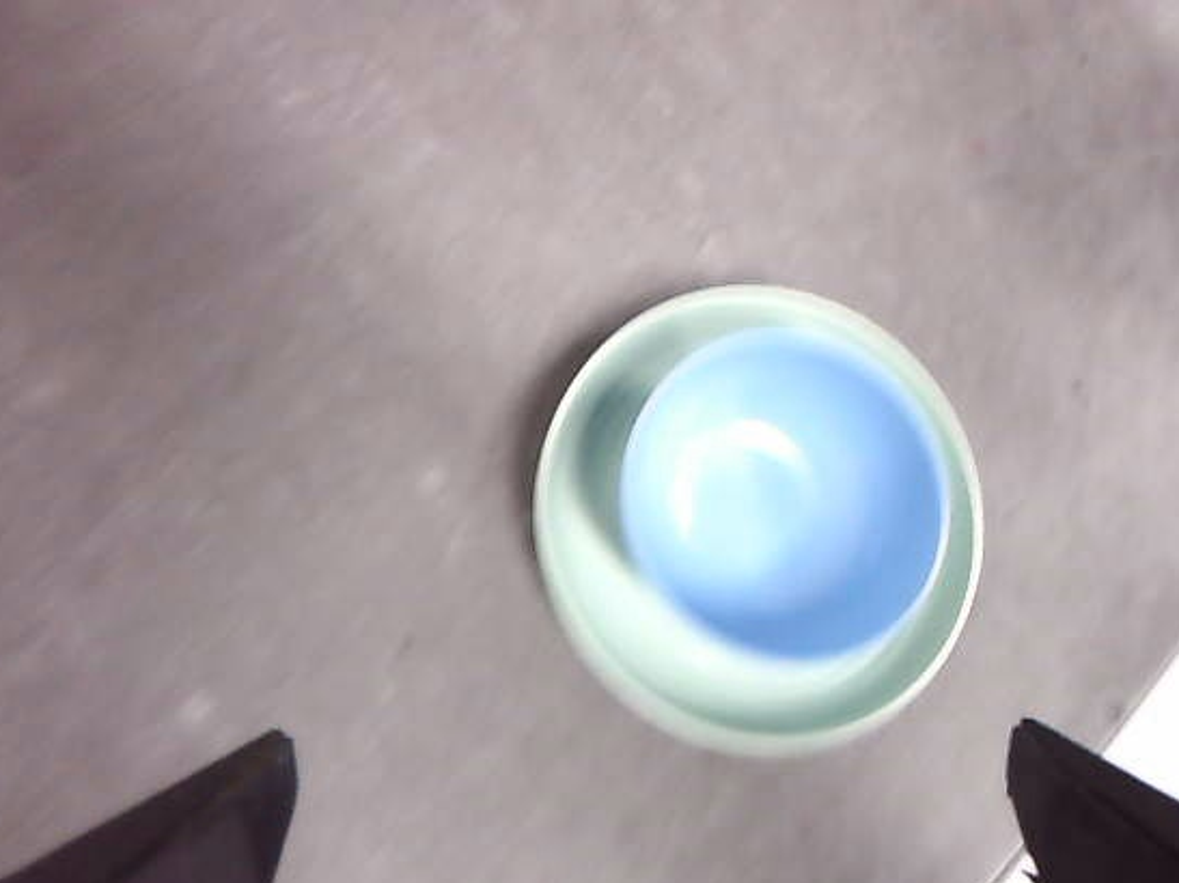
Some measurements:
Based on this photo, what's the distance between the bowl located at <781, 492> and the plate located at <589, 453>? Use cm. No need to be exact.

9 cm

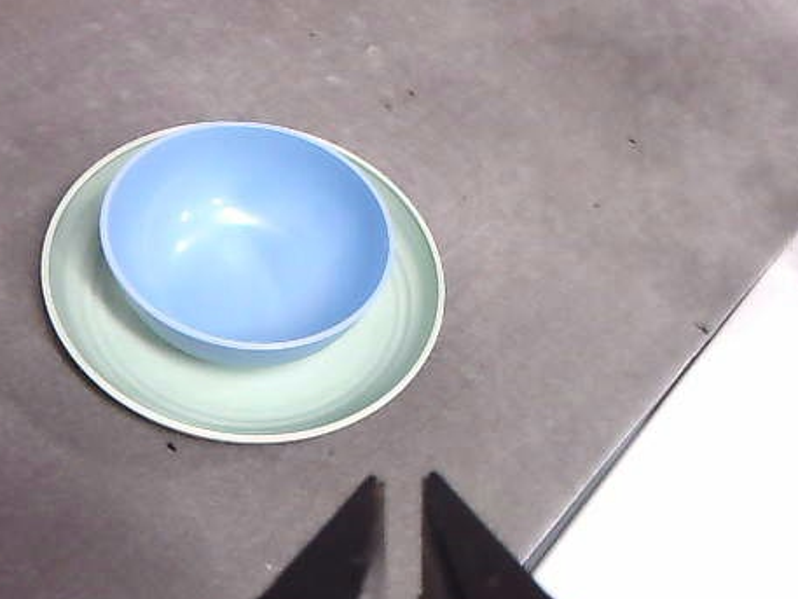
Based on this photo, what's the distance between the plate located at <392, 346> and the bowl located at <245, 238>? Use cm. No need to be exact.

10 cm

